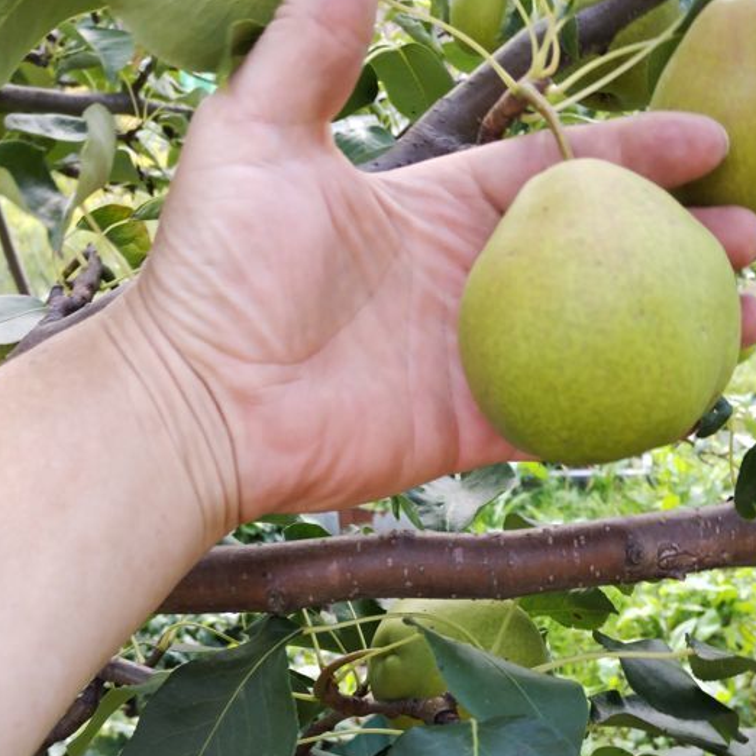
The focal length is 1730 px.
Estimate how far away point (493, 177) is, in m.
0.613
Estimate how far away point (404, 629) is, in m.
0.683
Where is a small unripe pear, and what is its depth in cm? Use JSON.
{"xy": [598, 316], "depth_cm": 47.4}
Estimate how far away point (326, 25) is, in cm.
50.6
